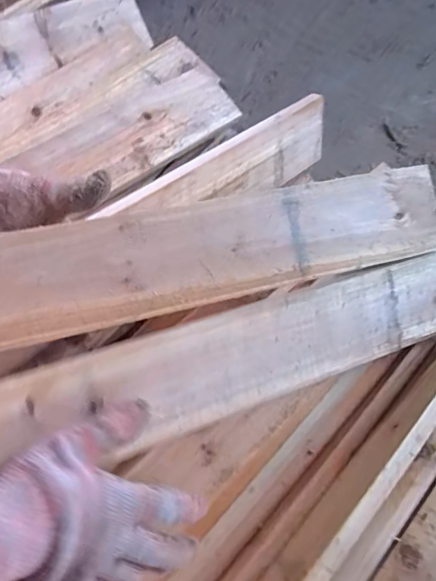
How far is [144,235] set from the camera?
1.250ft

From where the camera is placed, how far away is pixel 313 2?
4.074 ft

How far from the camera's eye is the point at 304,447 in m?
0.482

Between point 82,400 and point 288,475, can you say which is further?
point 288,475

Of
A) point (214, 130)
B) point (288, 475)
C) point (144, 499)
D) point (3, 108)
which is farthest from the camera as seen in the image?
point (214, 130)

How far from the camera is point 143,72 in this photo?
60.2 cm

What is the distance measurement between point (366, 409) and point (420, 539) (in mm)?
117

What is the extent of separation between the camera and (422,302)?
0.491 m

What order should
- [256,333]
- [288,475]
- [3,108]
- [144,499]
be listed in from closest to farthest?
[144,499]
[256,333]
[288,475]
[3,108]

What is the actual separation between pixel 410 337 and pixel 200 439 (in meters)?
0.227

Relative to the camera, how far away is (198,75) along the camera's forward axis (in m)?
0.618

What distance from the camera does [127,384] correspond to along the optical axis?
1.199 feet

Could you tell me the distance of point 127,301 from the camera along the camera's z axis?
0.372 meters

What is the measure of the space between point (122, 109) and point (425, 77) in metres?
0.949

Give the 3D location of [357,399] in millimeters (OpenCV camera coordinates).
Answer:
(139, 110, 507)

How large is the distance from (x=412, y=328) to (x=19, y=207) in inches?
14.72

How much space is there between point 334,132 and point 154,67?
66.1 centimetres

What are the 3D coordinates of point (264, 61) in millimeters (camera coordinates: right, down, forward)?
(108, -559, 1206)

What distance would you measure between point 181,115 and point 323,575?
0.485 meters

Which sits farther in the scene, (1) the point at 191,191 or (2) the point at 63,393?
(1) the point at 191,191

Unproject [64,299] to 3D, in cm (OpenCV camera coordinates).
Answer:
(-11.5, 0.6, 35.5)

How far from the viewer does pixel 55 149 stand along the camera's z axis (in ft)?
1.650

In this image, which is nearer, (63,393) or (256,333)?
(63,393)
